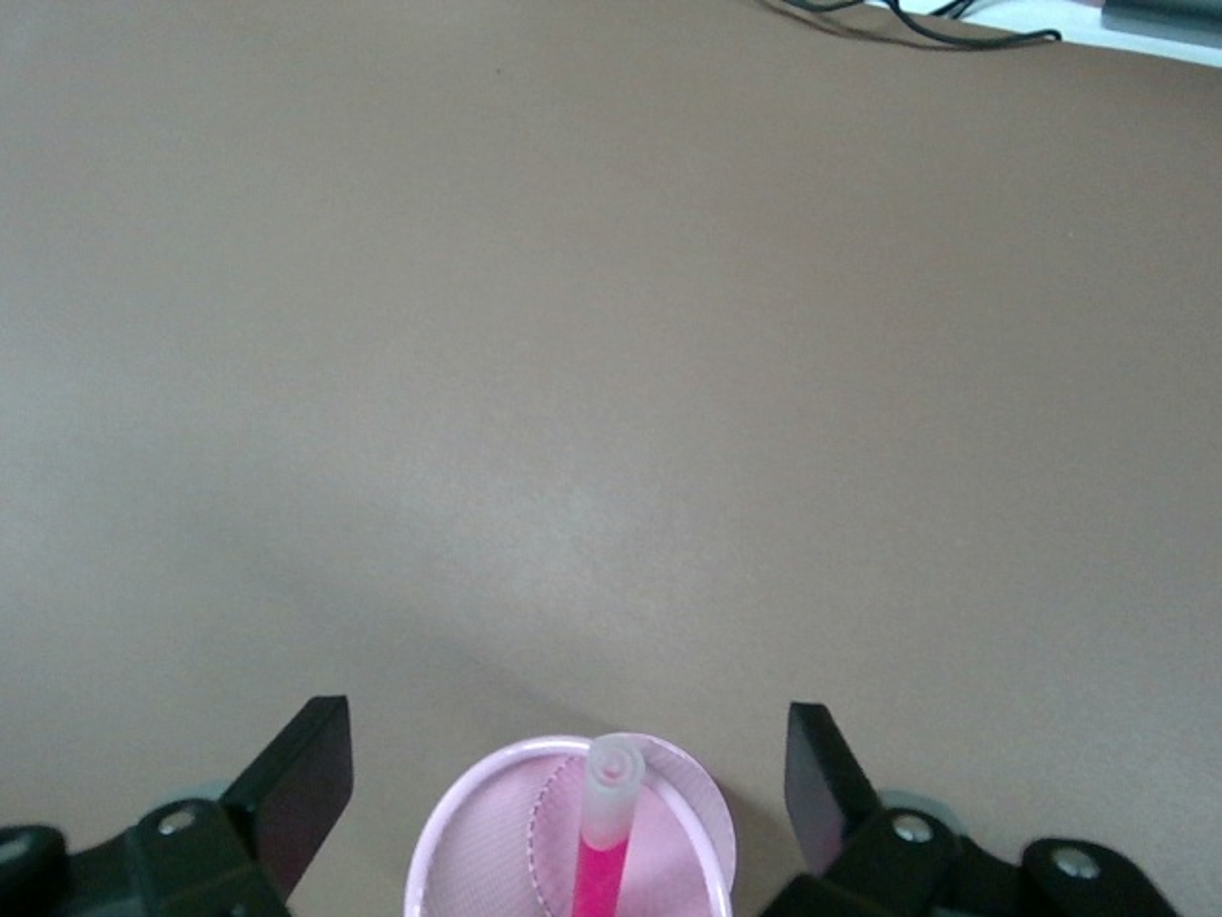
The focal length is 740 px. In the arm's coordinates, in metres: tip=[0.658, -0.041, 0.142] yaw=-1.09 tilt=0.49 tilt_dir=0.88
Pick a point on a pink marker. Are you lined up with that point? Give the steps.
Pink marker: at (613, 765)
Going straight down, the gripper lands at: (595, 746)
Gap right in the picture ~ 0.005 m
Gap up in the picture ~ -0.004 m
Picture right, in the arm's axes = (cos(yaw), sin(yaw)) = (cos(-1.09), sin(-1.09)) = (0.462, -0.887)
Picture up, in the arm's axes = (-sin(yaw), cos(yaw)) = (0.887, 0.462)
Move = gap right * picture right + gap up * picture up = 0.005 * (0.462, -0.887) + (-0.004) * (0.887, 0.462) = (-0.001, -0.006) m
New position = tip + move = (0.658, -0.041) + (-0.001, -0.006) = (0.657, -0.047) m
Distance to move = sqrt((-0.001)**2 + (-0.006)**2) = 0.006 m
Lined up (within 0.02 m)? 0.006 < 0.02, so yes
